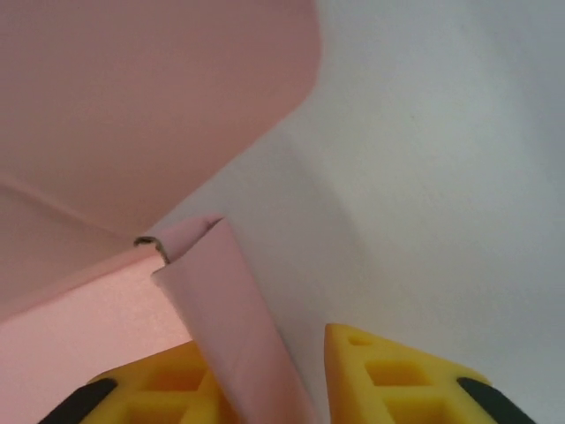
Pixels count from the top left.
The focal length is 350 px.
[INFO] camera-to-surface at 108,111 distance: 8.8 cm
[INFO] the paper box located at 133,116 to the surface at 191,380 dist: 6.5 cm
